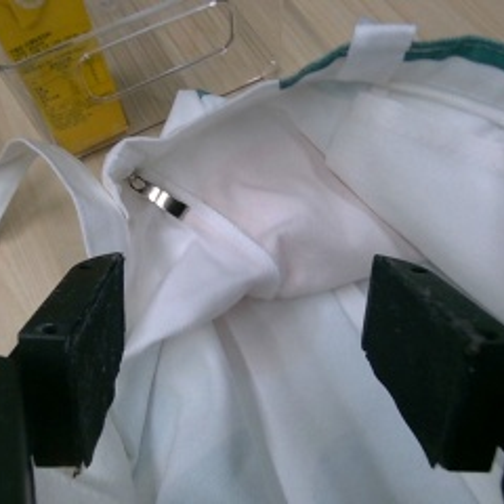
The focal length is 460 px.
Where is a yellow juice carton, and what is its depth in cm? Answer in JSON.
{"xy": [36, 26], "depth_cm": 19.8}
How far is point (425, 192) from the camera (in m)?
0.204
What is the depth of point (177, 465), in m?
0.181
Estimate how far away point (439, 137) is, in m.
0.203
